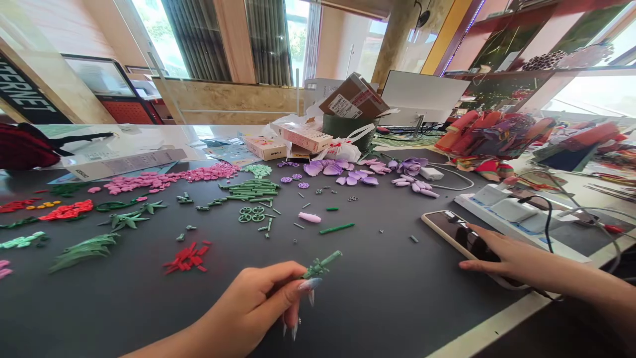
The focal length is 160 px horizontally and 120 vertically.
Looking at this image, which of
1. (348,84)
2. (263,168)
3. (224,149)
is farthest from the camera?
(224,149)

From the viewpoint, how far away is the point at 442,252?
0.274m

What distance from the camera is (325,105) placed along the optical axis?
2.112ft

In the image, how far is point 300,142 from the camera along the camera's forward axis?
1.768 ft

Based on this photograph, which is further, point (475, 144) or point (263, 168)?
point (475, 144)

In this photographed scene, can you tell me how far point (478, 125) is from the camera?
2.176 feet

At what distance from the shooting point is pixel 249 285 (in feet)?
0.447

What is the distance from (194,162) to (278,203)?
384 mm

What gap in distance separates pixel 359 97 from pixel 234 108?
7.308 feet

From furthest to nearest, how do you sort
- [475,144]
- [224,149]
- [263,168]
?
[475,144]
[224,149]
[263,168]

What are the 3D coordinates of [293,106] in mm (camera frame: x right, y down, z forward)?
(-329, -1344, 2165)

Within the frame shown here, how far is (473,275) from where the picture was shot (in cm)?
23.3

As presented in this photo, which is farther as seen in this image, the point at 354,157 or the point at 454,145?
the point at 454,145

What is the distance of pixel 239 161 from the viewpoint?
52.3cm

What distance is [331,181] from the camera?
1.459 ft

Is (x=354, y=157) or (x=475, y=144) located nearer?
(x=354, y=157)

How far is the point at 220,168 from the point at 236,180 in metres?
0.091

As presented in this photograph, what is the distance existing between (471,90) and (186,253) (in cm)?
391.9

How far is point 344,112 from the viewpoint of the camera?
0.628 metres

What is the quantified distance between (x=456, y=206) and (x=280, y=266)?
17.75 inches

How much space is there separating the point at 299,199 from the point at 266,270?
0.725ft

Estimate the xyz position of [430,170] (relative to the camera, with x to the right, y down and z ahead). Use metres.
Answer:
(0.372, -0.038, 0.512)

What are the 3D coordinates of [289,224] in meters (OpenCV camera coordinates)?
(-0.052, 0.115, 0.298)
